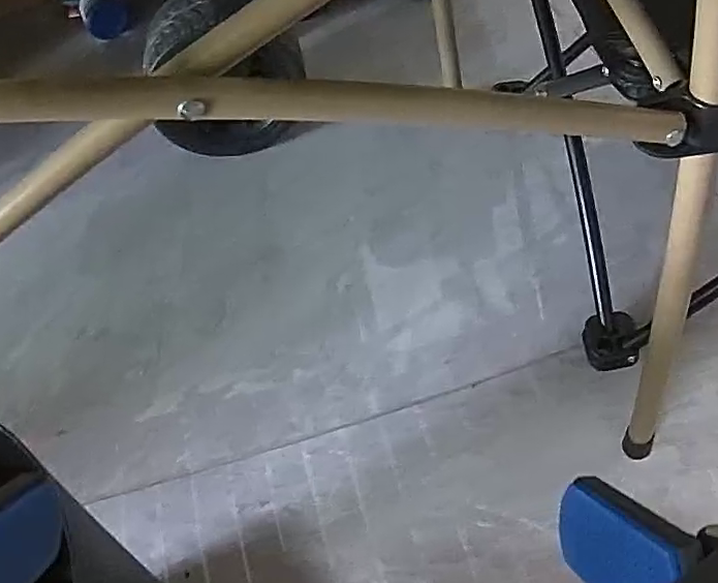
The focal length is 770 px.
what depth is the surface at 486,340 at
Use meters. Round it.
0.62
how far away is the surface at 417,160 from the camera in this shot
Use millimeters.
766
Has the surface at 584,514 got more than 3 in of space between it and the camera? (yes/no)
yes
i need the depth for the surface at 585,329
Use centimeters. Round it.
59
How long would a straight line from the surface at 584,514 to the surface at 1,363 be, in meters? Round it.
0.68
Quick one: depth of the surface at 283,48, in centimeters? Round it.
72
